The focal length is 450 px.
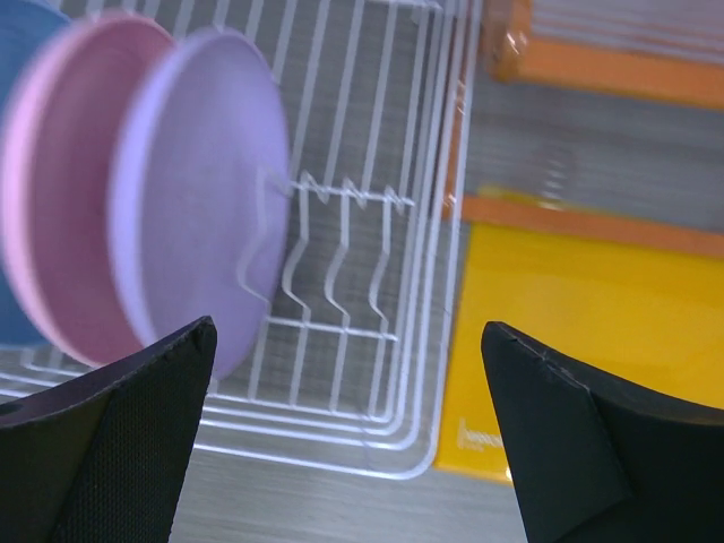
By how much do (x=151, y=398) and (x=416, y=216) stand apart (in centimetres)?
30.4

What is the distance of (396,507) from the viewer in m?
0.34

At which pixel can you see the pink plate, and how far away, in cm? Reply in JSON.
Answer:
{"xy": [62, 192], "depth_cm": 19.4}

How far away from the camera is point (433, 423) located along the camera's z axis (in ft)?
1.11

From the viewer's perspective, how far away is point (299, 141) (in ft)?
1.25

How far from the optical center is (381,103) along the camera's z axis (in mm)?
392

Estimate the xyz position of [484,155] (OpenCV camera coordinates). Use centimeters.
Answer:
(10.8, -10.5, 39.3)

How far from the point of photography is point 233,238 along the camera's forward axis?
0.962 ft

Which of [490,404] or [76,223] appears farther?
[490,404]

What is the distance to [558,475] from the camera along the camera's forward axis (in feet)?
0.31

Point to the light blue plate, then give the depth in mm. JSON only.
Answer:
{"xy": [20, 27], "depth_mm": 230}

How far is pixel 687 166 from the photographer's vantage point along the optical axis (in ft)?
1.31

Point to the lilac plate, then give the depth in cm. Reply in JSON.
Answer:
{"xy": [205, 250], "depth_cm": 26.2}

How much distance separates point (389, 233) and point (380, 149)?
7.4 centimetres

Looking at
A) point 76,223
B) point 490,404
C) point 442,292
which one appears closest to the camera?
point 76,223

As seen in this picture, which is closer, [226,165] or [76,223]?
[76,223]

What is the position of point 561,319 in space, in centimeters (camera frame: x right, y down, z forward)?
(16.2, 3.7, 36.0)

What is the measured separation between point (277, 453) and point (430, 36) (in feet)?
1.25

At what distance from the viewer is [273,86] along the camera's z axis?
0.999 ft

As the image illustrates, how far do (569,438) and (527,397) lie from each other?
0.02 metres
